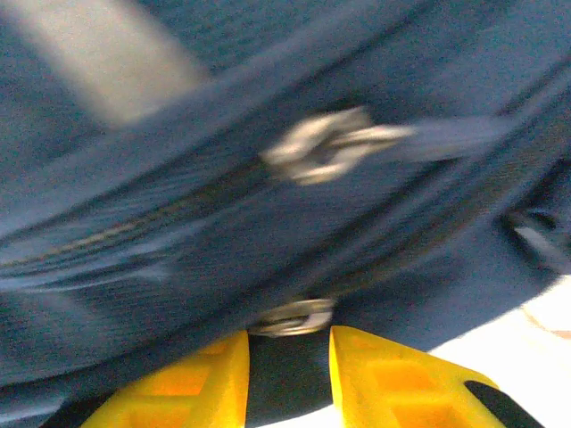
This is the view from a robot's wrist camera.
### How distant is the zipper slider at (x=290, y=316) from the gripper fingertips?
13 millimeters, roughly.

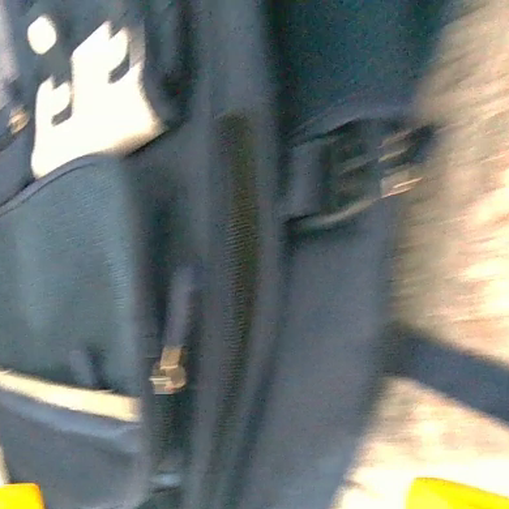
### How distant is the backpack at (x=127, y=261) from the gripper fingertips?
147 millimeters, roughly.

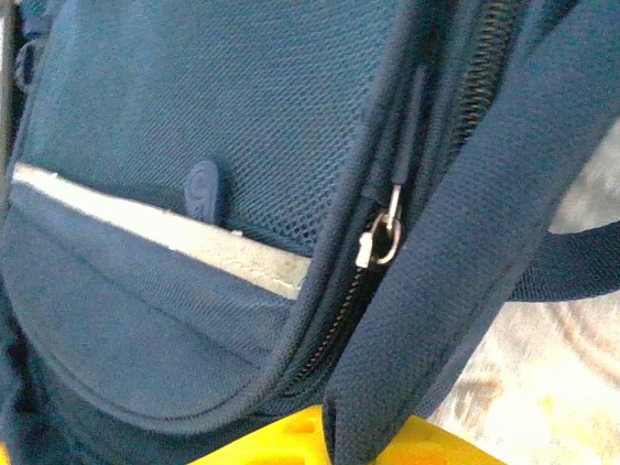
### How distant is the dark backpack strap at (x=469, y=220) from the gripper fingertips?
55 millimeters, roughly.

